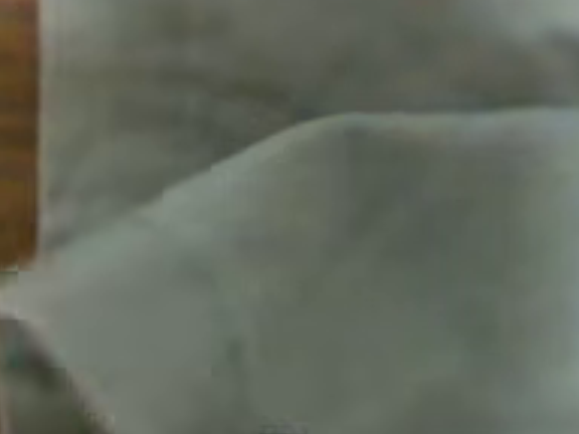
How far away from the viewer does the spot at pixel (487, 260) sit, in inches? 5
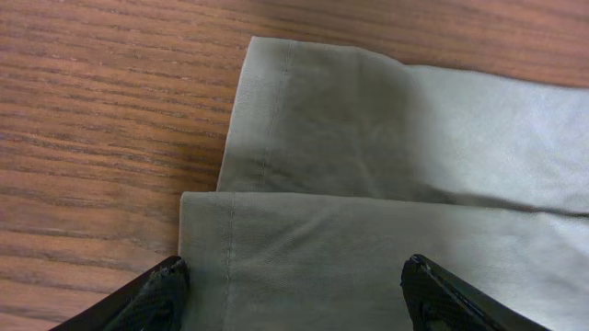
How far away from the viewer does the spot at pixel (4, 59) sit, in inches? 5
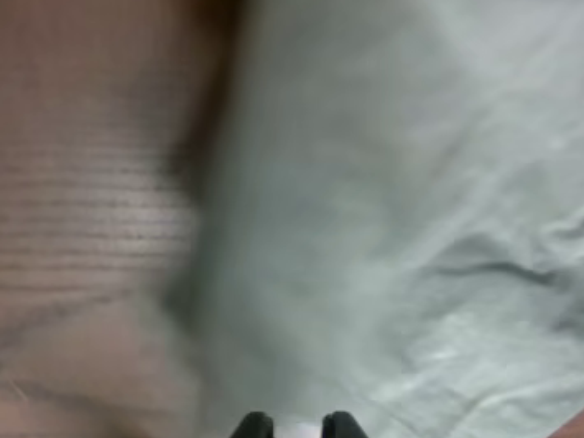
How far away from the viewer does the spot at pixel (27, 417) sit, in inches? 10
